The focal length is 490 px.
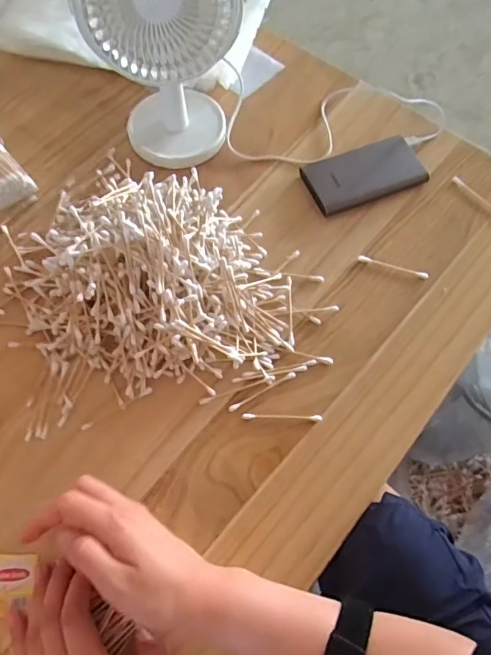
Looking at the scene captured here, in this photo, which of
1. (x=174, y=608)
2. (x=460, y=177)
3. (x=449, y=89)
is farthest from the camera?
(x=449, y=89)

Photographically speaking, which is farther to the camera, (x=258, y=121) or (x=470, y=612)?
(x=258, y=121)

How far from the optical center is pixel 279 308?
0.487m

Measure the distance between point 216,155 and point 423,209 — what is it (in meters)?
0.245

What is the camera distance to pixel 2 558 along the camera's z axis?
39.5 cm

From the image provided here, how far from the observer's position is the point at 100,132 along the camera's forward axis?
58.1 cm

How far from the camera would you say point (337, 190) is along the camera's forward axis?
20.97 inches

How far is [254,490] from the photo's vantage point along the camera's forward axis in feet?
1.375

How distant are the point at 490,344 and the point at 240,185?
787mm

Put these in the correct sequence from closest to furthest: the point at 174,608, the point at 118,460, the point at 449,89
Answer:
the point at 174,608 → the point at 118,460 → the point at 449,89

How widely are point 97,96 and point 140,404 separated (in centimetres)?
40.1

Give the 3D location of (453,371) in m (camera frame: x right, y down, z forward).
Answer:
(0.200, 0.042, 0.466)

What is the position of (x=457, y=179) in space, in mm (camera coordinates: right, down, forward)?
(244, -170, 558)

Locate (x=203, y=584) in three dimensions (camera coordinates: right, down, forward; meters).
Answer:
(-0.028, 0.170, 0.321)

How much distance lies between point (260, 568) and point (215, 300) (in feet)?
0.747

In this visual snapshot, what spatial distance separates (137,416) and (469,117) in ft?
4.294

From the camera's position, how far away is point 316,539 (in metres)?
0.404

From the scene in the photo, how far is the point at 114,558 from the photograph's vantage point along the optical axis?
0.320 m

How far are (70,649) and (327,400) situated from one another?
0.274 m

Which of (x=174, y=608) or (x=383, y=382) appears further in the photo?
(x=383, y=382)

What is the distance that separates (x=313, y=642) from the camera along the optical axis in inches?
11.74

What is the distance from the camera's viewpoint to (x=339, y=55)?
149.0 centimetres

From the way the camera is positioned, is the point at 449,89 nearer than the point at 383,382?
No
